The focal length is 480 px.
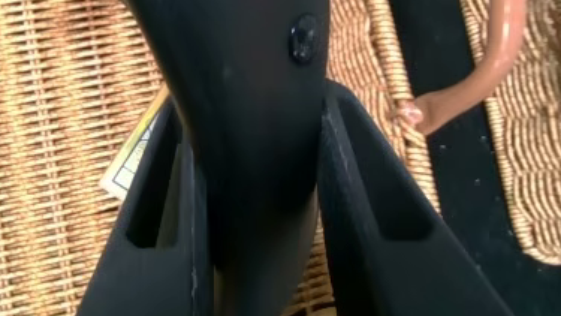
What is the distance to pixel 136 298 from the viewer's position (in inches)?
2.79

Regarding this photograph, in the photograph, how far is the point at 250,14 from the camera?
0.073 m

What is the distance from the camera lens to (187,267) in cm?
7.7

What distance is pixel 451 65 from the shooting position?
0.313 metres

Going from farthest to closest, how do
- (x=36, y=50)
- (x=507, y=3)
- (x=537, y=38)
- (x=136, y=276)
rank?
(x=537, y=38) → (x=36, y=50) → (x=507, y=3) → (x=136, y=276)

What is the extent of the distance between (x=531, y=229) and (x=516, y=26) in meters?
0.169

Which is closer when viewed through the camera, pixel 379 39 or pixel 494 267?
pixel 379 39

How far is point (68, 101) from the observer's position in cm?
23.1

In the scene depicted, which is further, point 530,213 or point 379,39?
point 530,213

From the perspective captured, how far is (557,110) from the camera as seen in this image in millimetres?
274

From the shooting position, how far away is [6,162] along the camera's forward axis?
8.63 inches

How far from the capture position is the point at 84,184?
231 millimetres

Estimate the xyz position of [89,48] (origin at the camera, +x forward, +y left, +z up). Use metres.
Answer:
(0.238, 0.100, 0.057)

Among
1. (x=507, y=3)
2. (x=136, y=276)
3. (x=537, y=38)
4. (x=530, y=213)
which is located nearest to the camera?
(x=136, y=276)

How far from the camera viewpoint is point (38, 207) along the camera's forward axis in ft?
0.730

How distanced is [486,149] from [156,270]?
283mm

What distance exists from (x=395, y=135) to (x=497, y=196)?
0.399ft

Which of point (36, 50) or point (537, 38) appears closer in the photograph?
point (36, 50)

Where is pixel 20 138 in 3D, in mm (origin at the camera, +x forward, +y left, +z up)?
(222, 127, 9)

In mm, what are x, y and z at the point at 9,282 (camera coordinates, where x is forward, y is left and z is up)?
(216, 126, -58)

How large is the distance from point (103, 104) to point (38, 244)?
2.95 inches

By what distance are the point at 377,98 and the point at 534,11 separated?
0.112 m

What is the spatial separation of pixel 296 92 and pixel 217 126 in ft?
0.059
